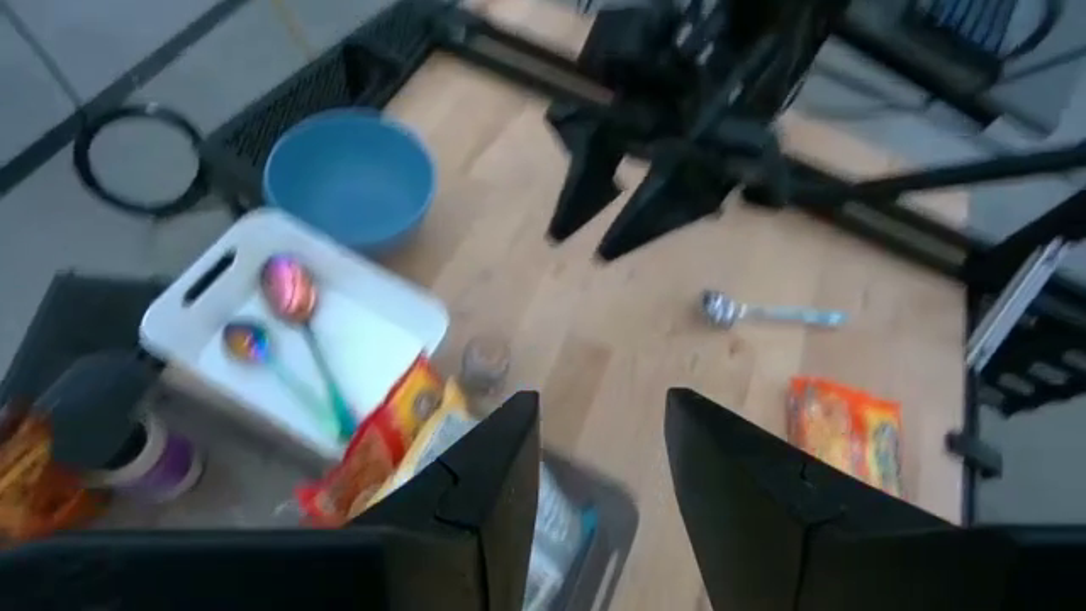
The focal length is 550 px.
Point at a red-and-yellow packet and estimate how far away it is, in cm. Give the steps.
Location: (842, 421)
Edge pixels: (788, 411), (899, 450)
Size in pixels = sqrt((899 - 788)^2 + (450 - 411)^2) = 118 px
True size: about 11.0 cm
Distance = focal length * true size / size in pixels = 550 * 11.0 / 118 = 51.3 cm
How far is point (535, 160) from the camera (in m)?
0.637
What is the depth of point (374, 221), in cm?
54.7
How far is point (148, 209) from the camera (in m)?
1.405
